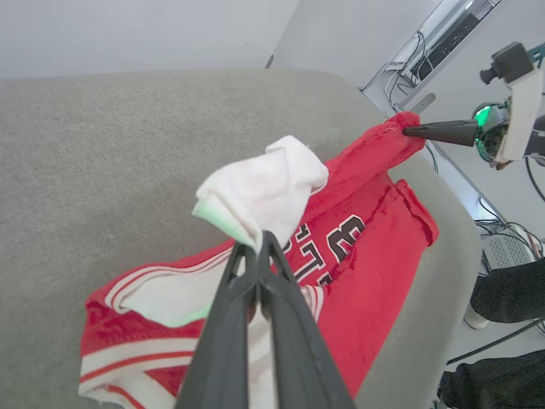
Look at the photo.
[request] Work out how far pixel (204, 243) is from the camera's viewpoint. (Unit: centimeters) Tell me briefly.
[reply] From the viewpoint of this photo, pixel (204, 243) is 23.7cm away.
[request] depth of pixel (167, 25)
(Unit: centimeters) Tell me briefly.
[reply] The range from the camera to pixel (167, 25) is 42.6cm.
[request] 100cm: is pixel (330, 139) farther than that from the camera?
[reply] No.
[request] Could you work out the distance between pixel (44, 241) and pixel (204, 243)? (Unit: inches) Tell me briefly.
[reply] The 3D distance between pixel (44, 241) and pixel (204, 243) comes to 4.4in.
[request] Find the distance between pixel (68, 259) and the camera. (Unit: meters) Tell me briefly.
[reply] The camera sees pixel (68, 259) at a depth of 0.187m.
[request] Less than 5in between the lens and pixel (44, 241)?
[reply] No.
